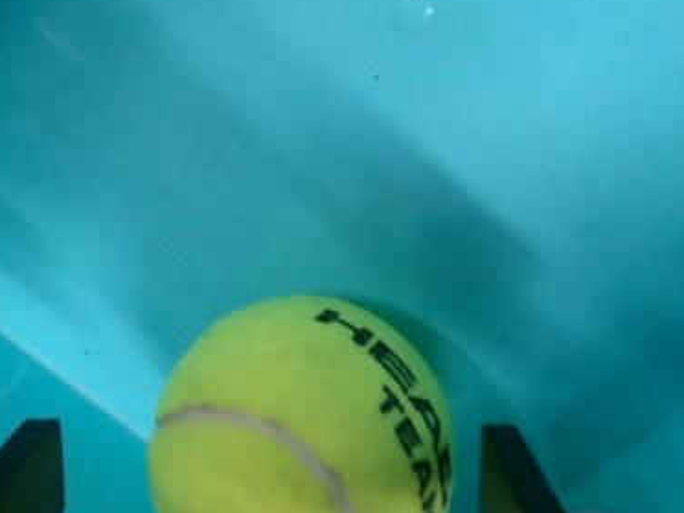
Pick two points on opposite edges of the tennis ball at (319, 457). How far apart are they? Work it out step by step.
True span ≈ 6.2 cm
Edge pixels: (148, 457), (455, 457)
Span in pixels = 455 - 148 = 307 px
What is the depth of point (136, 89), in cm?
16.2
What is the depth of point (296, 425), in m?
0.128
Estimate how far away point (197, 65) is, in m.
0.156
